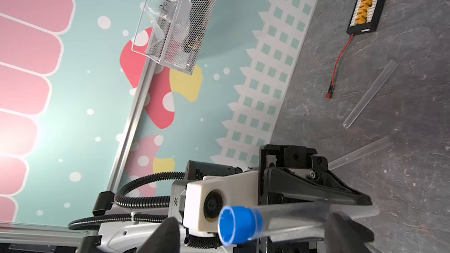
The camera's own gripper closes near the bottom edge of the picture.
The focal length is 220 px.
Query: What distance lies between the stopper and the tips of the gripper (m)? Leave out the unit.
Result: 0.015
